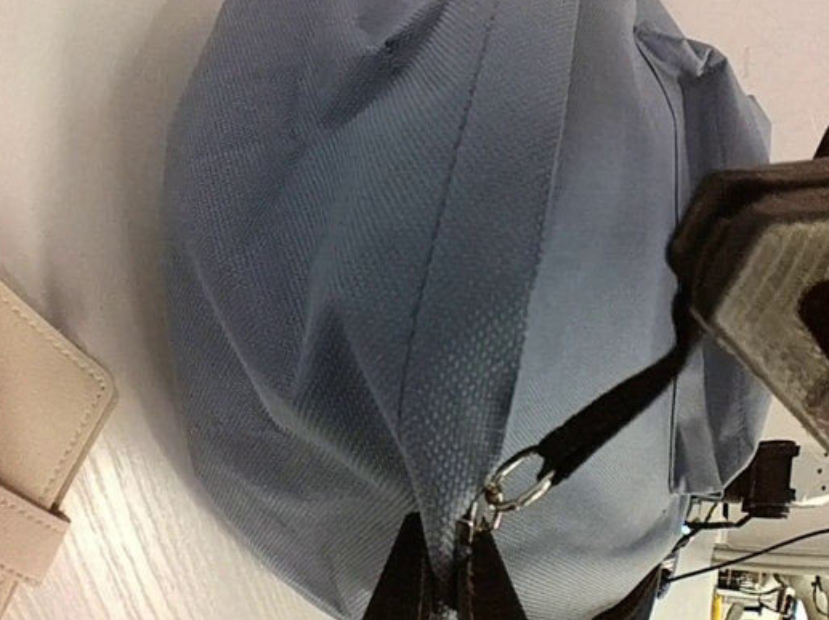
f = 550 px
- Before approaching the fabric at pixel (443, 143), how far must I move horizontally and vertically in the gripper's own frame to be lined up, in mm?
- Left by 2 millimeters, up by 65 millimeters
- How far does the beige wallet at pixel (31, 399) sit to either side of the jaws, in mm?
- Left by 104 millimeters
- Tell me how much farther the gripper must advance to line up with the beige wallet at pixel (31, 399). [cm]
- Roughly 1.6 centimeters
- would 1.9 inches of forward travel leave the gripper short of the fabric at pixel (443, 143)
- No
